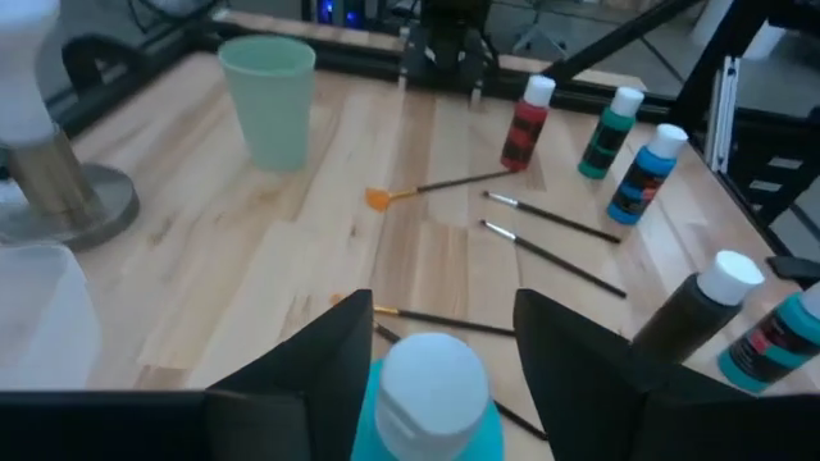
- Which statement about distance from the camera is false: the green bottle seen at (616,122) is nearer or the white cap seen at (733,275) is nearer?
- The green bottle is nearer.
- A gripper starting at the camera moves straight at a fixed speed. Which of the blue bottle seen at (778,345) or the green bottle seen at (616,122) takes more time to reach?
- The green bottle.
- Trimming the image from the top edge downward, which of the white cap seen at (733,275) or the green bottle seen at (616,122) stays visible longer?
- The white cap.
- Which way, right or left in the camera's view, would the blue bottle seen at (778,345) move if kicked on the side turned toward the green bottle seen at (616,122)?
- Right.
- If arms enter from the left and right edges of the photo and the nearer arm always does the grasp, should the left arm take the blue bottle seen at (778,345)?
- No.
- If you pan a magnifier upward starting at the photo's bottom edge, which of the blue bottle seen at (778,345) or the white cap seen at (733,275) does it pass over first?
- The blue bottle.
